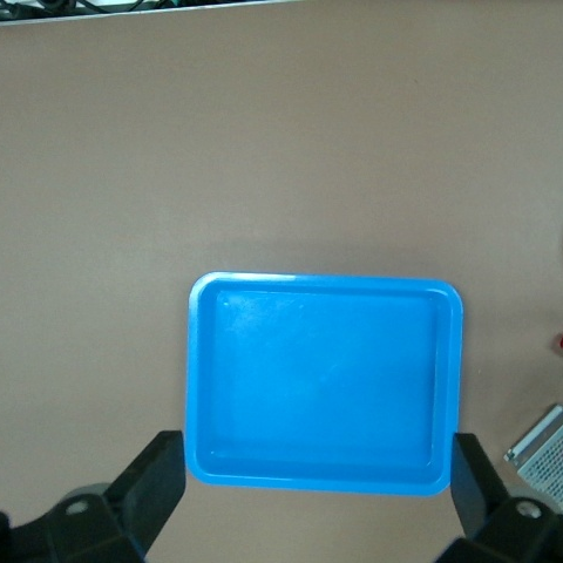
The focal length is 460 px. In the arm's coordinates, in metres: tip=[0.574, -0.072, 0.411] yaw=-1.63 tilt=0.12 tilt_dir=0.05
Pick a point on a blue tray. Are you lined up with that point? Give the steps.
Blue tray: at (320, 283)
Going straight down, the gripper lands at: (343, 344)
Offset right in the picture ≈ -0.025 m
Offset up in the picture ≈ 0.078 m
Picture right, in the arm's axes = (cos(yaw), sin(yaw)) = (cos(-1.63), sin(-1.63)) = (-0.059, -0.998)
Picture up, in the arm's axes = (-sin(yaw), cos(yaw)) = (0.998, -0.059)
Move = offset right · picture right + offset up · picture up = -0.025 · (-0.059, -0.998) + 0.078 · (0.998, -0.059) = (0.079, 0.020) m
Goal = tip + move = (0.574, -0.072) + (0.079, 0.020) = (0.653, -0.052) m
Distance to move = √(0.079² + 0.020²) = 0.081 m
Lined up (within 0.02 m)? 0.081 ≥ 0.02, so no
